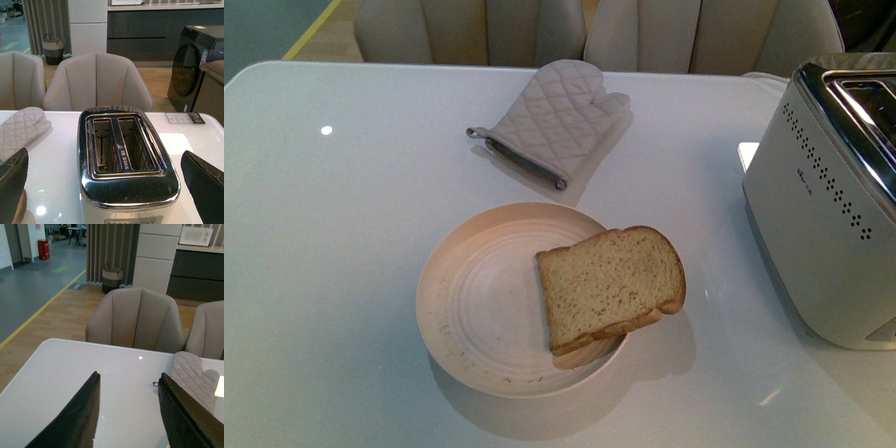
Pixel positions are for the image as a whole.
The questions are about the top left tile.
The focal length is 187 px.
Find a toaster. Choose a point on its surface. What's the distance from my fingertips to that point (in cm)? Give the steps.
Where the fingertips would meet: at (103, 155), depth ~ 10.0 cm
Toaster: at (126, 186), depth ~ 26.1 cm
Forward = object depth - fingertip depth = 26.1 - 10.0 = 16.1 cm
Right of the fingertips ~ 4.5 cm
Down from the fingertips ~ 7.9 cm
Distance = sqrt(forward**2 + right**2 + down**2) = sqrt(16.1**2 + 4.5**2 + 7.9**2) = 18.5 cm
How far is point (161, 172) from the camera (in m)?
0.279
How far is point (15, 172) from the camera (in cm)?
8.2
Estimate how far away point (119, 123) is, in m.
0.389
